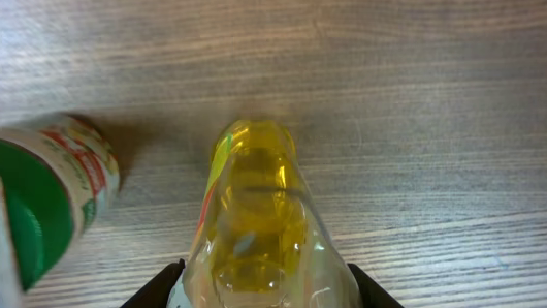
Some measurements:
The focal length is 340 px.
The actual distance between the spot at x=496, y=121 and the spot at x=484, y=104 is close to 0.6 in.
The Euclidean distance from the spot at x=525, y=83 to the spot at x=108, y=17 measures 9.6 in.
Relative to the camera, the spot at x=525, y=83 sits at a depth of 8.1 in.
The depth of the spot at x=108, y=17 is 6.9 in.
